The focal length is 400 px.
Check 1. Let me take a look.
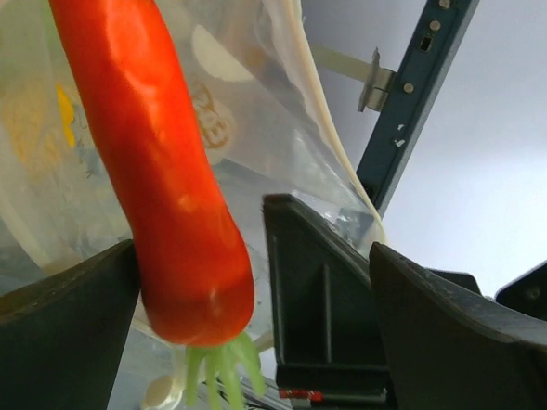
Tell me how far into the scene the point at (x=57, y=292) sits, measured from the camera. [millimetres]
Around 92 mm
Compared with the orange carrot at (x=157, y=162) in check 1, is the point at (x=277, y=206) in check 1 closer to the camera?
No
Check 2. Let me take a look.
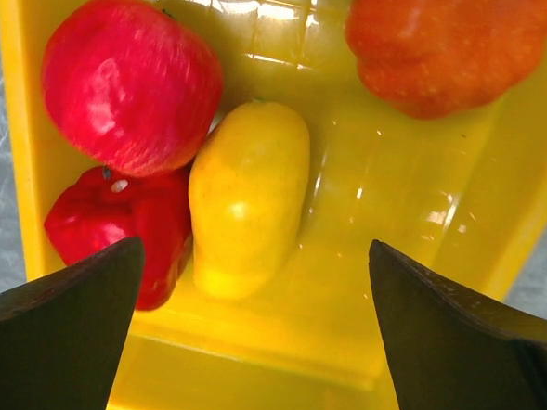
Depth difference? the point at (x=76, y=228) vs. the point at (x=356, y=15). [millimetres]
Around 44 mm
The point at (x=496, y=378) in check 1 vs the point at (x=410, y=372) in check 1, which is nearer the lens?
The point at (x=496, y=378) in check 1
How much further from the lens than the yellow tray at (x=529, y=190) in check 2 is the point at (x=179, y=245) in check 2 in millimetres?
Around 47 mm
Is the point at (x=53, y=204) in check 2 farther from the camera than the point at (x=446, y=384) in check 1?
Yes
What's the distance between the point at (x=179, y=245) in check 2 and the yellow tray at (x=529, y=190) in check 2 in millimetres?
Around 172 mm
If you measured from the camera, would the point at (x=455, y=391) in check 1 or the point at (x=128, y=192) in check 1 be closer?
The point at (x=455, y=391) in check 1
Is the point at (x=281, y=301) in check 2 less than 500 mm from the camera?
Yes
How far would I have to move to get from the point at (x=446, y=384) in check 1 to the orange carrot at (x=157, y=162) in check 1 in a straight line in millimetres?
Around 91 mm
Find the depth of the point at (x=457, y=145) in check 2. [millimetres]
Around 220 mm
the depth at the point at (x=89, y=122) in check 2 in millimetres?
Around 157 mm
